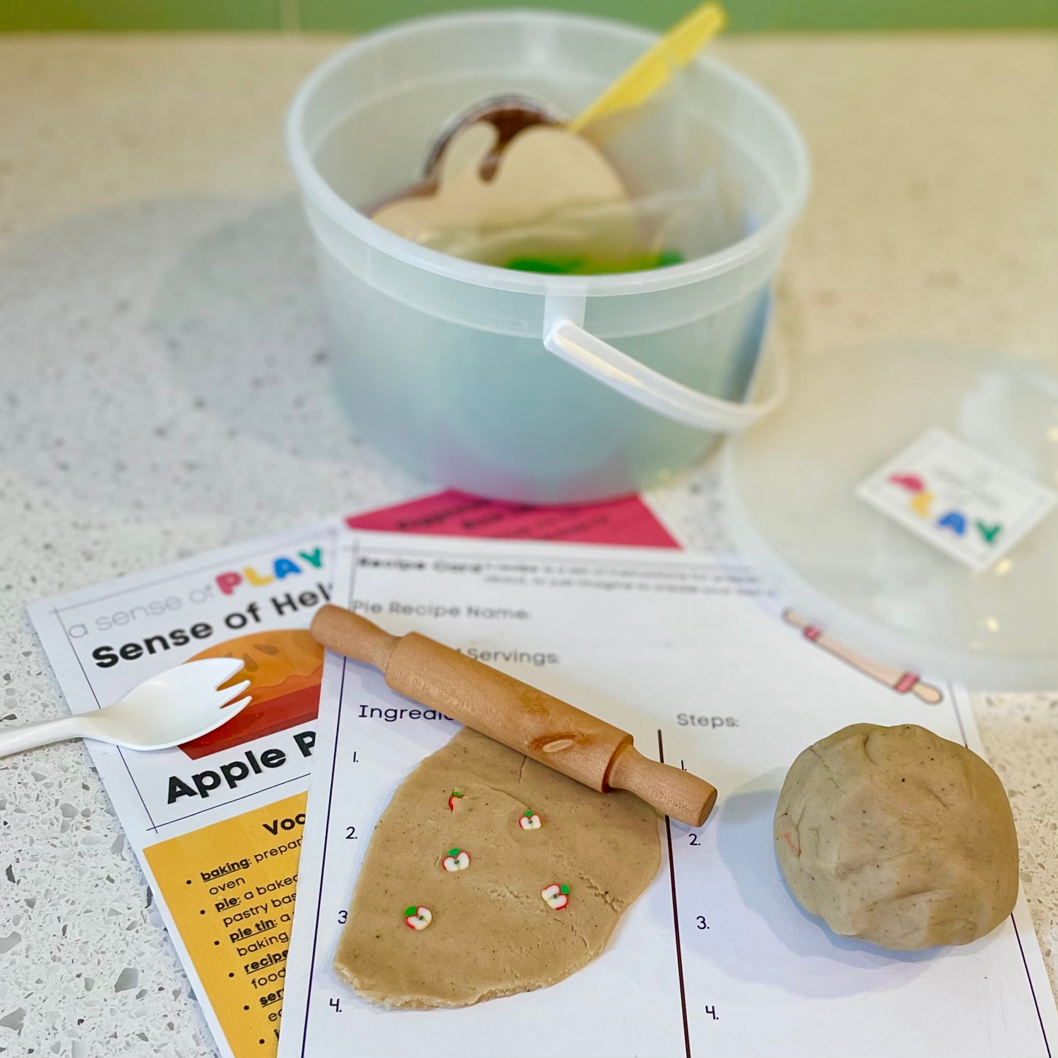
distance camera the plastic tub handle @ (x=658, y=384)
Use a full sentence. The distance between the lens and the plastic tub handle @ (x=658, y=384) is 609 mm.
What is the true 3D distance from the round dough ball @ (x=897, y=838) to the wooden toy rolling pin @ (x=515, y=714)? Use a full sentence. A string stretched from the round dough ball @ (x=897, y=838) to the wooden toy rolling pin @ (x=515, y=714) would measure 132 mm.
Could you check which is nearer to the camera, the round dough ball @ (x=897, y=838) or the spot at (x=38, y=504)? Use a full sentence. Of the round dough ball @ (x=897, y=838) and the spot at (x=38, y=504), the camera is closer to the round dough ball @ (x=897, y=838).
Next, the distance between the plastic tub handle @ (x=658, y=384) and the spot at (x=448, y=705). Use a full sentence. The plastic tub handle @ (x=658, y=384) and the spot at (x=448, y=705) sit about 141 mm from each other.
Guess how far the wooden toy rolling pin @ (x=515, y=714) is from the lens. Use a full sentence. From where the picture was taken, the wooden toy rolling pin @ (x=515, y=714) is about 564 mm away.
